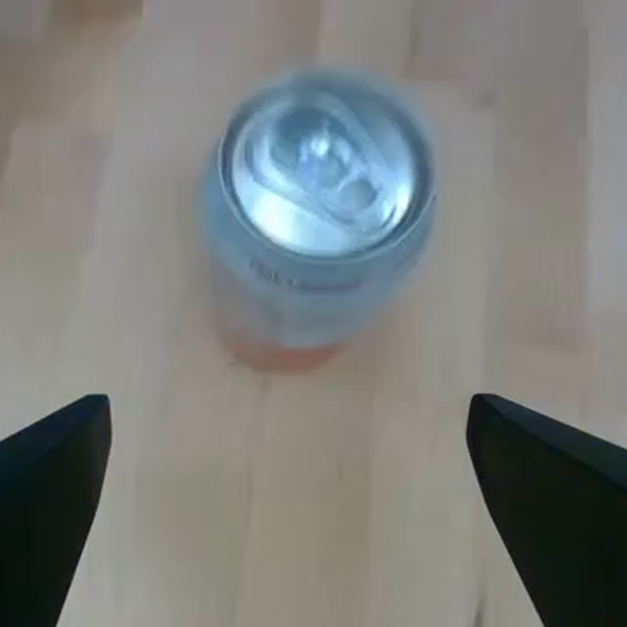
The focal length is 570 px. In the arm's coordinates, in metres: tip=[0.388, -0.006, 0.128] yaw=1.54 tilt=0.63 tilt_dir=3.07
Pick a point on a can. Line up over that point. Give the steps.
Can: at (321, 173)
Spot straight below the gripper: (246, 453)
Offset right in the picture: about 0.012 m
Offset up in the picture: about 0.062 m
Picture right, in the arm's axes = (cos(yaw), sin(yaw)) = (cos(1.54), sin(1.54)) = (0.031, 1.000)
Picture up, in the arm's axes = (-sin(yaw), cos(yaw)) = (-1.000, 0.031)
Move = offset right * picture right + offset up * picture up = 0.012 * (0.031, 1.000) + 0.062 * (-1.000, 0.031) = (-0.062, 0.014) m
Target = tip + move = (0.388, -0.006) + (-0.062, 0.014) = (0.326, 0.008) m
Length of the move = sqrt((-0.062)^2 + 0.014^2) = 0.064 m
Lined up before moving (within 0.02 m)? 0.064 >= 0.02, so no
